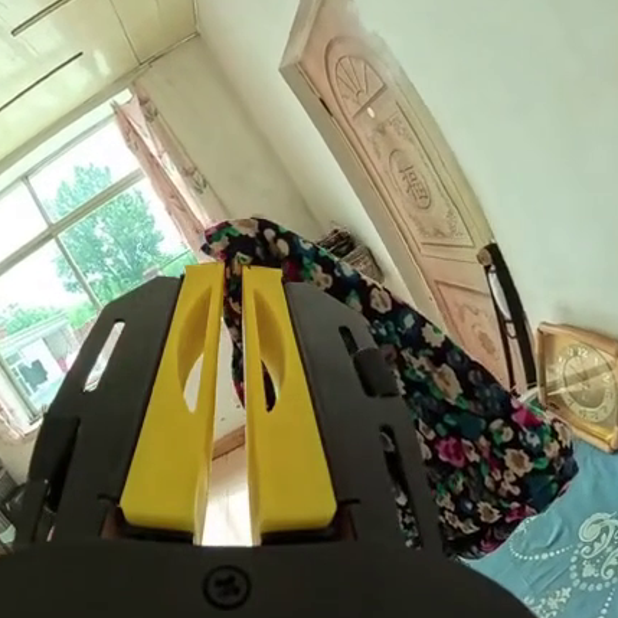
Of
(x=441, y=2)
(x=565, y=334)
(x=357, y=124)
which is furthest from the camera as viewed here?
(x=357, y=124)

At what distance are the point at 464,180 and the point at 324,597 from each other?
142.5 cm

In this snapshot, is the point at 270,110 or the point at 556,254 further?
the point at 270,110

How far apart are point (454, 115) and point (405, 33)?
0.875 ft

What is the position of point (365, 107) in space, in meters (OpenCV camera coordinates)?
(0.266, -0.849, 1.618)

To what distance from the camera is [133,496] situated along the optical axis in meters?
0.060

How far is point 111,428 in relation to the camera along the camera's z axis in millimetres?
68

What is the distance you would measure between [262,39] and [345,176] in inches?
33.56

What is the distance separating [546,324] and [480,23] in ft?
2.736

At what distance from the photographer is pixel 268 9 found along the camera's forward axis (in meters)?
1.556

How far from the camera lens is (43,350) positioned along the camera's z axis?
3024 millimetres

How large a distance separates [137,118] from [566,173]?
116.79 inches

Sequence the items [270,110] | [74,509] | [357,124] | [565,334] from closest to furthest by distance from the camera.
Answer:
[74,509] → [565,334] → [357,124] → [270,110]

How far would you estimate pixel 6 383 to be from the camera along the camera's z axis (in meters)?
2.934

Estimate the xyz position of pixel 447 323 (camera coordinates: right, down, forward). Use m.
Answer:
(0.771, 0.084, 2.227)

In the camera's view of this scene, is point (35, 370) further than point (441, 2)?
Yes

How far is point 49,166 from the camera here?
2834 mm

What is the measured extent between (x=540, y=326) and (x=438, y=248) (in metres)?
0.758

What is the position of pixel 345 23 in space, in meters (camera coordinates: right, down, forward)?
(0.179, -1.057, 1.311)

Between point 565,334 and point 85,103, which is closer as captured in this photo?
point 565,334

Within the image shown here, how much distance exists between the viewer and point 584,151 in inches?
28.62

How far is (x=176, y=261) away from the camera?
10.381ft

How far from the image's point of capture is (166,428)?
71mm
